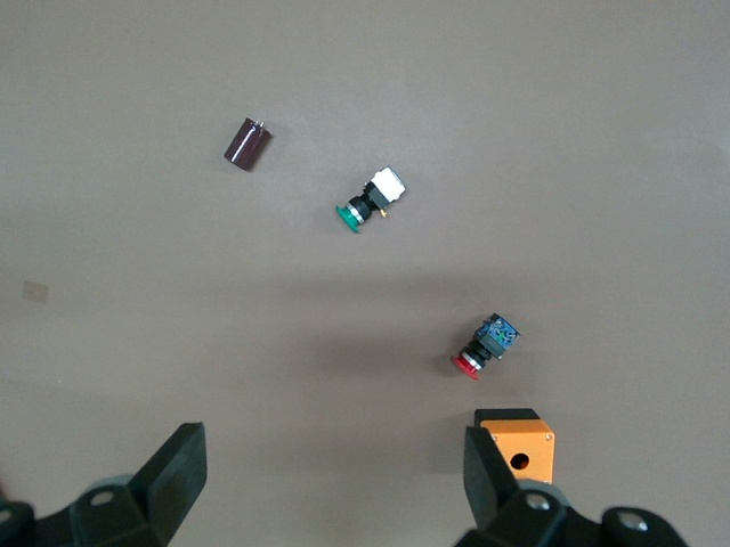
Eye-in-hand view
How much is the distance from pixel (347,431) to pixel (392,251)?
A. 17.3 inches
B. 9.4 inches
B
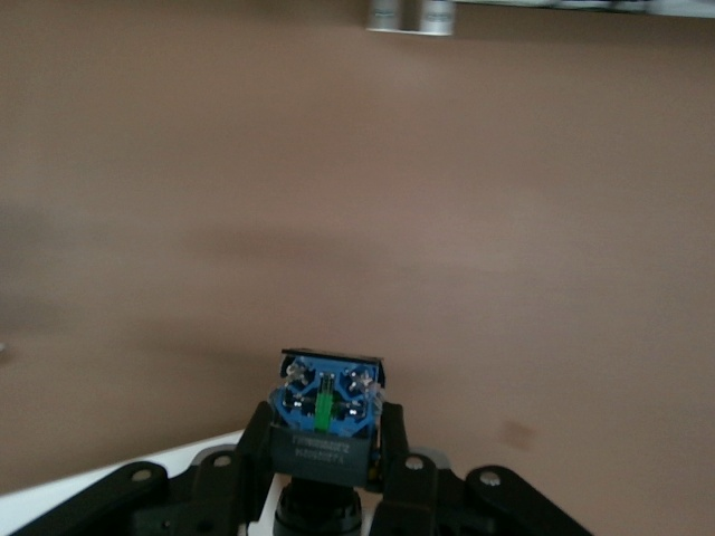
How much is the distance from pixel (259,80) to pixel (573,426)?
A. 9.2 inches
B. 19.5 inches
B
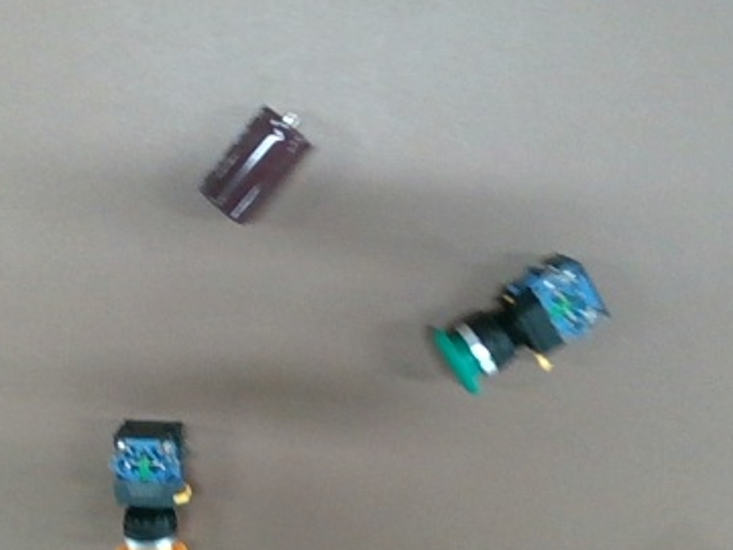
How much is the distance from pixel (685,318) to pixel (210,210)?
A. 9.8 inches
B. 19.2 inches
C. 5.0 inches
A
